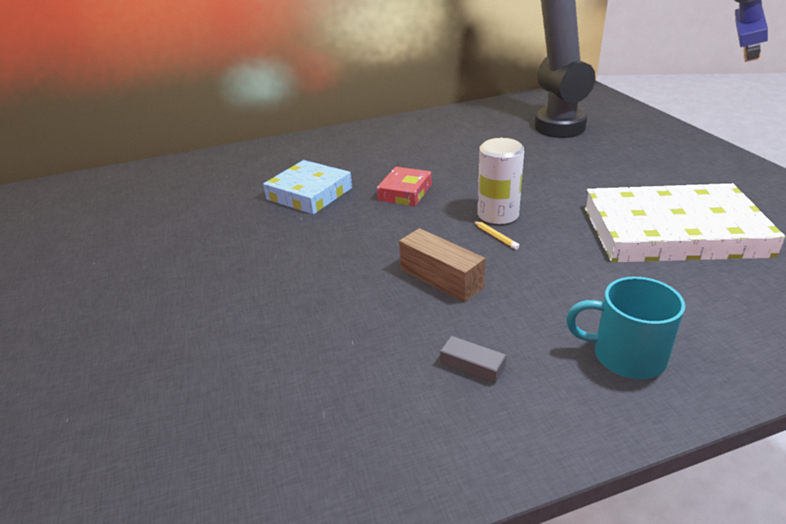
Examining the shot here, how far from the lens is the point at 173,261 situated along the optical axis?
87.4 centimetres

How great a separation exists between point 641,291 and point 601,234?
0.220m

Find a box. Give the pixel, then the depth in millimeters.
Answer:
(404, 186), 975 millimeters

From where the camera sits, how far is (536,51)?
1364 millimetres

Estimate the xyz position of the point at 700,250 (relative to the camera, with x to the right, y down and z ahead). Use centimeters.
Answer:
(42.7, -1.5, 79.2)

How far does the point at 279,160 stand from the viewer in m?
1.155

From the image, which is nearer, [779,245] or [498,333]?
[498,333]

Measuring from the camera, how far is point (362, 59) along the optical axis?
124.0cm

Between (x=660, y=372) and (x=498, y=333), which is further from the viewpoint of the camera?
(x=498, y=333)

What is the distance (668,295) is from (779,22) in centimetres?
394.7

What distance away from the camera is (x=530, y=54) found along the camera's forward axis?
1.364 meters

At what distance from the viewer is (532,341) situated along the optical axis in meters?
0.687

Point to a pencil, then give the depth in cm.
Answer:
(498, 235), 86.7 cm

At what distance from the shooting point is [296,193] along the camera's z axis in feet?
3.167

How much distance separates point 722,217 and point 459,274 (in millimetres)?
407

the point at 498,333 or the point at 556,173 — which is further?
the point at 556,173

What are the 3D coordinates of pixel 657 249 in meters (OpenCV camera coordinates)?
(0.367, -0.018, 0.793)

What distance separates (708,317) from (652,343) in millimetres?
159

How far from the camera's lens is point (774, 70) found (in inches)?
147.39
